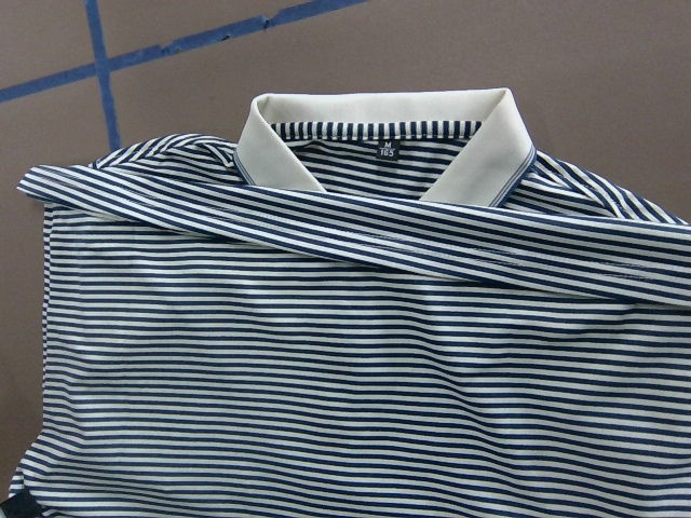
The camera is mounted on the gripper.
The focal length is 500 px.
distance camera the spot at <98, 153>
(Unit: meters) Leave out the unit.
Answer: 0.361
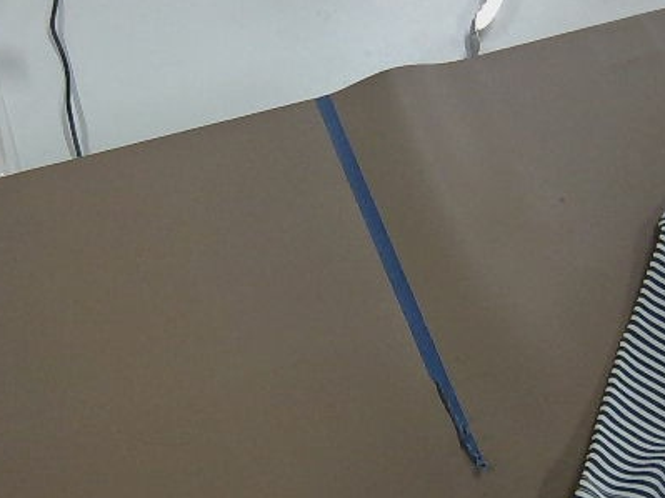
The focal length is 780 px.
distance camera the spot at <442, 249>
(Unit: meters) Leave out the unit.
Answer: 0.482
